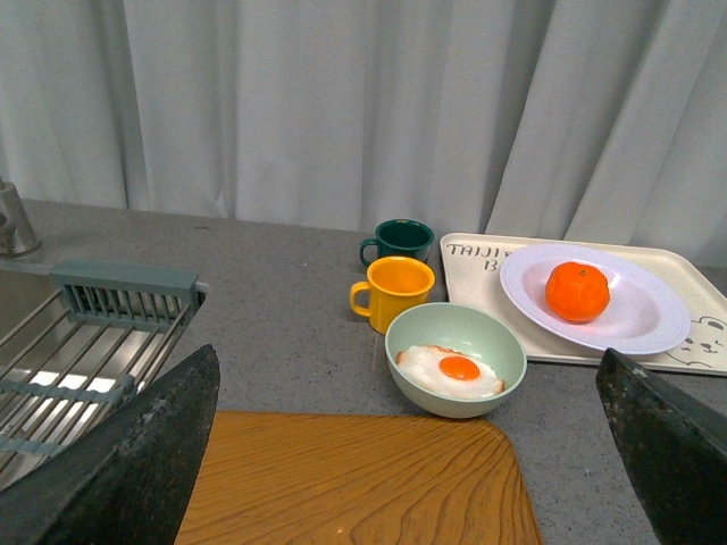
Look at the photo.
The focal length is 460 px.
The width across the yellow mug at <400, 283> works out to 9 centimeters.
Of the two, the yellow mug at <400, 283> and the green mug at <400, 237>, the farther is the green mug.
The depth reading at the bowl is 48 centimeters.
